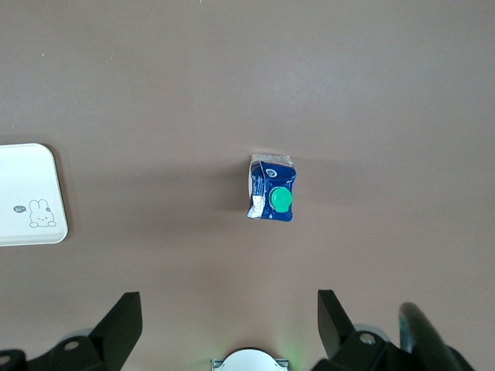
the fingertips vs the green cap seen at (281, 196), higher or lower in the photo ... lower
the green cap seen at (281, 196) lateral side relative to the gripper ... right
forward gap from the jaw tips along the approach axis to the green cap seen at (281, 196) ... 10.3 in
